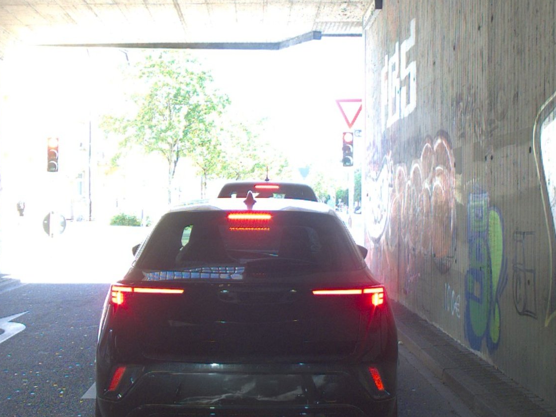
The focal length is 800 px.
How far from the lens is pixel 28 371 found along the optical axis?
7.22 meters

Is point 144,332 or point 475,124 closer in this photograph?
point 144,332

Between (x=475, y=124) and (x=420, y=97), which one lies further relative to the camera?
(x=420, y=97)

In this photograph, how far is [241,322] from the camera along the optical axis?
443 cm

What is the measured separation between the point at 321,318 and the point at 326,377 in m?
0.34

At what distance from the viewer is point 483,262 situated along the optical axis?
25.5ft

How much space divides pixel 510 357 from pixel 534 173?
1.62 meters

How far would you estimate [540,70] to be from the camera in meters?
6.17

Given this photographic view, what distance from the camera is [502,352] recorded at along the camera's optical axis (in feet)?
23.3

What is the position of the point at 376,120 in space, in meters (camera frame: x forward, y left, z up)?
(14.34, -1.77, 1.50)

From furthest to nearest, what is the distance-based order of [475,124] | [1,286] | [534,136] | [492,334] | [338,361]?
1. [1,286]
2. [475,124]
3. [492,334]
4. [534,136]
5. [338,361]

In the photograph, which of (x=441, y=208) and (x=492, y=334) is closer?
(x=492, y=334)

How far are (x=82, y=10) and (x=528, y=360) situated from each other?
35.0 feet

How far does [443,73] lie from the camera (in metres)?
9.34

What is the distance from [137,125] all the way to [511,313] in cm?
5217

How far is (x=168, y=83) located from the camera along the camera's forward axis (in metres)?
53.0

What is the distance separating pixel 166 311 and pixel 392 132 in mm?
8902

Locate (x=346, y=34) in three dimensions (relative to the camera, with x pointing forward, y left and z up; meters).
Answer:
(16.73, -1.43, 3.48)

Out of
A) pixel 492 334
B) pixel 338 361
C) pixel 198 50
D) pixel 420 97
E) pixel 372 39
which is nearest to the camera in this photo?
pixel 338 361

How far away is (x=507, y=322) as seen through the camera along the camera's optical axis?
6988 mm

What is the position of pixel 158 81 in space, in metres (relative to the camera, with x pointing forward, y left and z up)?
(52.75, 7.92, 8.01)

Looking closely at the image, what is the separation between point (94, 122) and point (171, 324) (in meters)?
58.6

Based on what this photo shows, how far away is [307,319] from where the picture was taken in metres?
4.31
